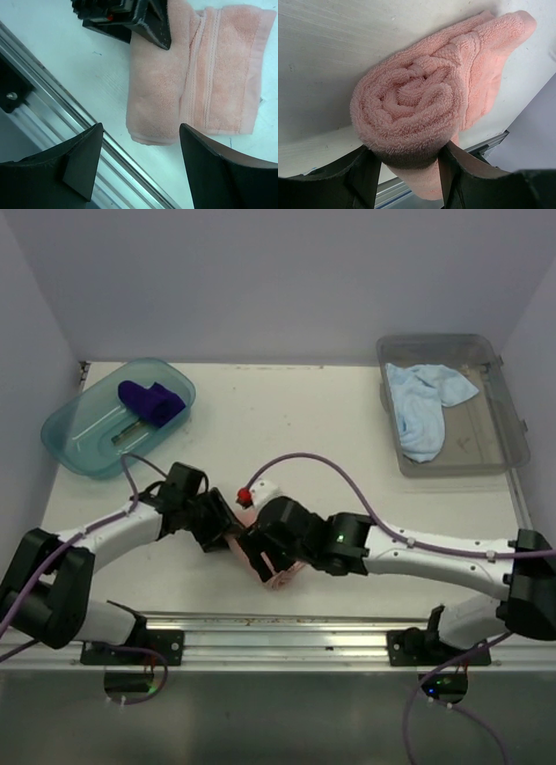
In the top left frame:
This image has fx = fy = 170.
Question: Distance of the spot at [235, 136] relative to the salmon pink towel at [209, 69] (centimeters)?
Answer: ~11.1 cm.

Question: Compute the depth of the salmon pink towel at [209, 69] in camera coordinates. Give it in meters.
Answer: ~0.253 m.

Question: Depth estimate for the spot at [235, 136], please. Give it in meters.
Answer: ~0.266 m.

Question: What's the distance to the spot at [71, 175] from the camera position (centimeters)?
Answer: ~8.4 cm.

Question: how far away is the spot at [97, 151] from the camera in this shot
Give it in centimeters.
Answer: ~13.0 cm.

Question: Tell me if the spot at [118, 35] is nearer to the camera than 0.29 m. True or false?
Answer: True.

